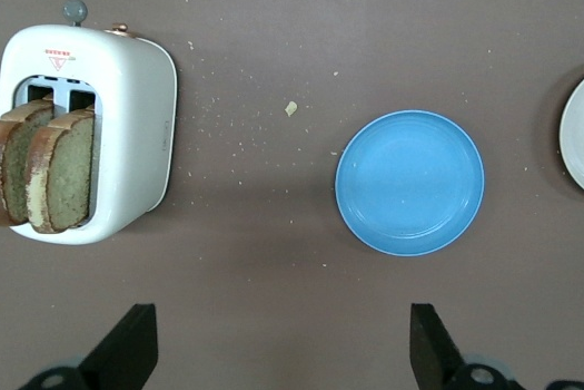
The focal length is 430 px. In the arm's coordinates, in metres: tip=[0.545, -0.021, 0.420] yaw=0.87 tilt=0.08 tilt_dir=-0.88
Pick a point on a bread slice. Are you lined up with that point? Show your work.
Bread slice: at (8, 136)
Where the gripper would land: (308, 141)
Error right in the picture ≈ -0.248 m
Error up in the picture ≈ 0.044 m
Picture right, in the arm's axes = (cos(yaw), sin(yaw)) = (cos(0.87), sin(0.87)) = (0.645, 0.764)
Picture up, in the arm's axes = (-sin(yaw), cos(yaw)) = (-0.764, 0.645)
Move = error right × picture right + error up × picture up = -0.248 × (0.645, 0.764) + 0.044 × (-0.764, 0.645) = (-0.194, -0.161) m
Goal = tip + move = (0.545, -0.021) + (-0.194, -0.161) = (0.351, -0.182) m
Distance to move = √((-0.194)² + (-0.161)²) = 0.252 m
Lined up (within 0.02 m)? 0.252 ≥ 0.02, so no
